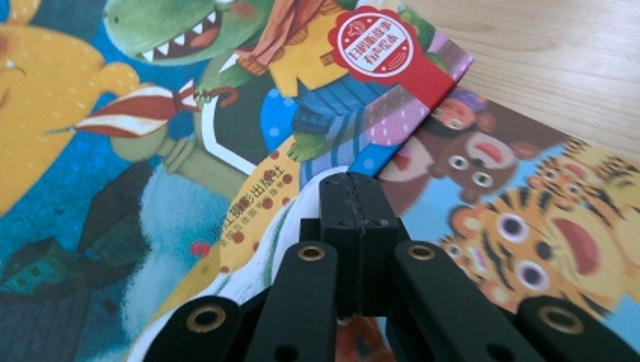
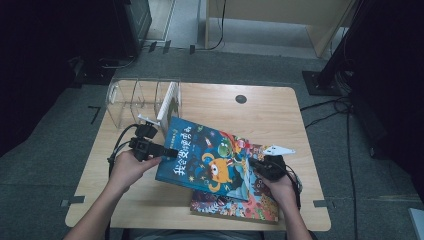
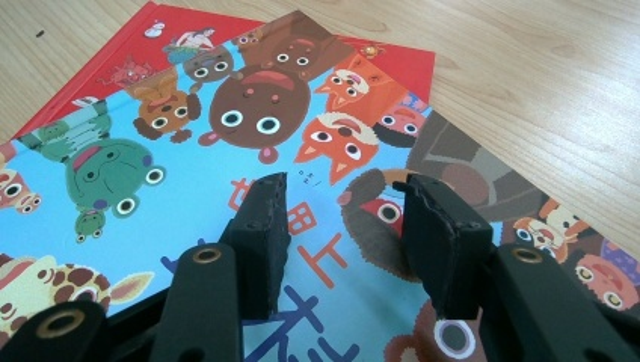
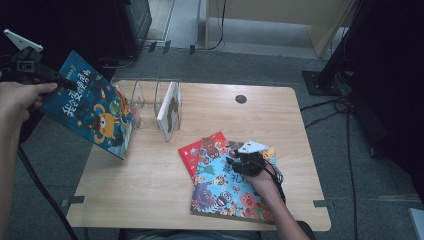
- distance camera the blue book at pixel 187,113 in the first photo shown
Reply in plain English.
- Estimated at 10.1 cm.
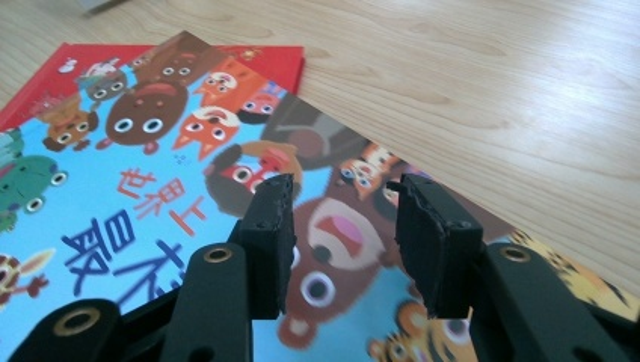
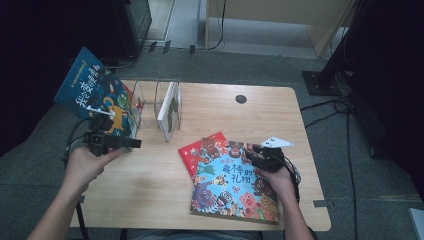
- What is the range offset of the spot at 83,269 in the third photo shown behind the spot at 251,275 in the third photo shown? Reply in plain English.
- Approximately 3.5 cm.
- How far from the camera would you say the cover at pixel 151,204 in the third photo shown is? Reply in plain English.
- Somewhere near 11.6 cm.
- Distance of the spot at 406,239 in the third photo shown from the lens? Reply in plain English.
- 10.4 cm from the camera.
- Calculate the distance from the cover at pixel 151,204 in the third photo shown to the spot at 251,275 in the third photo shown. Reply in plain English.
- About 6.6 cm, straight-line.
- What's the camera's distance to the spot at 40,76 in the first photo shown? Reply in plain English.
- About 11.2 cm from the camera.
